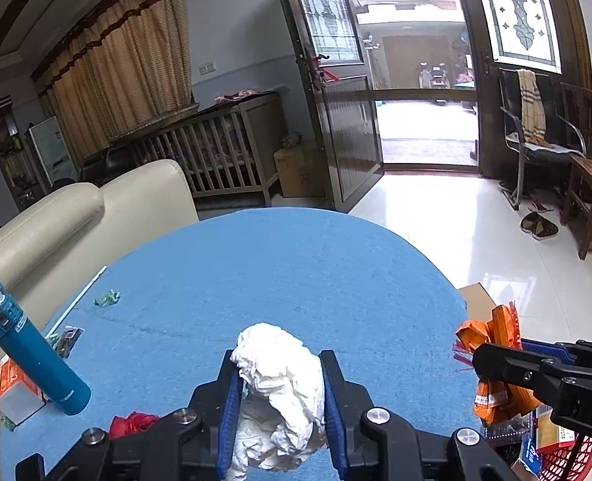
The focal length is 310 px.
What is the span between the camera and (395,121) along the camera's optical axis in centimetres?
280.2

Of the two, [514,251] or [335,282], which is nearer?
[335,282]

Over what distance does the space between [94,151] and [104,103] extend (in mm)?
800

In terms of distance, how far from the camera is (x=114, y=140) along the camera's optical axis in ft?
7.416

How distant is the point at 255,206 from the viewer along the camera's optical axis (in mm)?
2400

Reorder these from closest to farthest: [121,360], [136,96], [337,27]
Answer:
[121,360] < [337,27] < [136,96]

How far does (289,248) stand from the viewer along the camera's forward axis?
604mm

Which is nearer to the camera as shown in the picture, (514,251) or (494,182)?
(514,251)

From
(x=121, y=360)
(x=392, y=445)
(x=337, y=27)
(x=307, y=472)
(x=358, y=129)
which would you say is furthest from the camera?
(x=358, y=129)

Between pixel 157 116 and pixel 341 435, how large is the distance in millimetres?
3246

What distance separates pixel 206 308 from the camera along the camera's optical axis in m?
0.493

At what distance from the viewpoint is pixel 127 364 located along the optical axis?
15.85 inches

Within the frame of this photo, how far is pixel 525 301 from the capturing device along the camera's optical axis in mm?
1067

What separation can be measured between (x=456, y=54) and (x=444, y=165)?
1050 millimetres

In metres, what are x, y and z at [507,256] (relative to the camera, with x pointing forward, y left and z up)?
(1.356, -1.146, -0.044)

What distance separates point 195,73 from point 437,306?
3.015 m

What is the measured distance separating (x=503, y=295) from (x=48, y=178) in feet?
16.749

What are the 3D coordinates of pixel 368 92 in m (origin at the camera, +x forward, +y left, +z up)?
(2.155, -0.580, 1.179)

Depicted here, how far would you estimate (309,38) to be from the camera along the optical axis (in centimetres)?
144.3

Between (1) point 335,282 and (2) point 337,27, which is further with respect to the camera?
(2) point 337,27

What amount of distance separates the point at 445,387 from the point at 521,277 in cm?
131.8

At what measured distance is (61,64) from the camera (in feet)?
8.809

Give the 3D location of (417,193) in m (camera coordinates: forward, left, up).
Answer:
(2.158, -0.914, 0.369)
